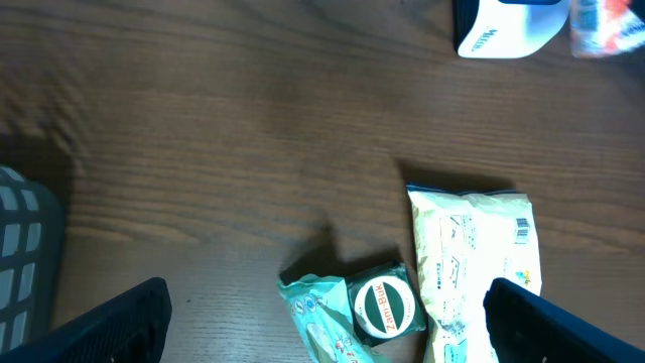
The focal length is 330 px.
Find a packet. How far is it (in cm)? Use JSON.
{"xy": [476, 236], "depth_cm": 27.5}
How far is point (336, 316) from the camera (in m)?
0.262
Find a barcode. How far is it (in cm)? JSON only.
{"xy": [522, 225], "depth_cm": 29.3}
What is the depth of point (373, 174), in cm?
32.8
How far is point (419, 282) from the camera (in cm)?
29.2
